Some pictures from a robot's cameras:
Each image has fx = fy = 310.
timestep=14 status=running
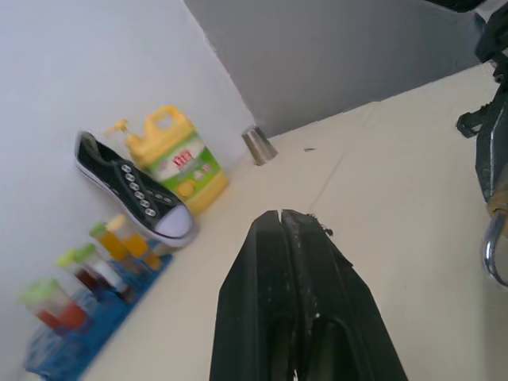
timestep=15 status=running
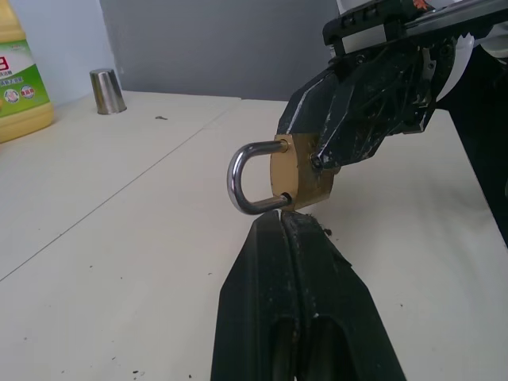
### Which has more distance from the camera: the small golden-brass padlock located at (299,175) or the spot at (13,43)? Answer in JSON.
{"value": "spot at (13,43)"}

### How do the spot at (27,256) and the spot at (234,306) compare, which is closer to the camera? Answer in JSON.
{"value": "spot at (234,306)"}

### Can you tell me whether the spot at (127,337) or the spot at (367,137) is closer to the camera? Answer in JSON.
{"value": "spot at (367,137)"}

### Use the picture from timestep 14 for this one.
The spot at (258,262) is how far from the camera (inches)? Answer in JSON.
{"value_in": 2.7}

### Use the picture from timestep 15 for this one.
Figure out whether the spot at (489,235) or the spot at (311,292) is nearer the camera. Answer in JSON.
{"value": "spot at (311,292)"}

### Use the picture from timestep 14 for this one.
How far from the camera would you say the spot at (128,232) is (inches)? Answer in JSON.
{"value_in": 23.1}

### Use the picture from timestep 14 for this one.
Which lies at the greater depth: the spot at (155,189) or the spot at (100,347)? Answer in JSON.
{"value": "spot at (155,189)"}

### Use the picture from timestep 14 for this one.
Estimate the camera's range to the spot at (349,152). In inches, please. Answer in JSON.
{"value_in": 20.6}

